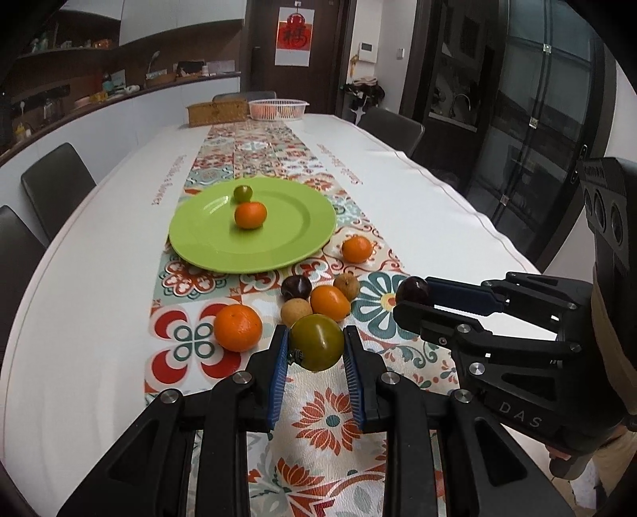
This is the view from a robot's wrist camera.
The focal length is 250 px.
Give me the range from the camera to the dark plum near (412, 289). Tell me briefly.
Around 14.5 cm.
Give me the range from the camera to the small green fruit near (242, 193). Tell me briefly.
Around 33.7 cm.
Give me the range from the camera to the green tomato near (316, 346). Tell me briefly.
Around 11.0 cm.
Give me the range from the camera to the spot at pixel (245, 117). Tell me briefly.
Around 87.2 cm.
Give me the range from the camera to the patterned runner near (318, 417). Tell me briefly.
Around 16.0 cm.
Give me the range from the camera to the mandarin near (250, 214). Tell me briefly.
Around 28.2 cm.
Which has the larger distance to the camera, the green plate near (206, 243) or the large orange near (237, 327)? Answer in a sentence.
My answer is the green plate.
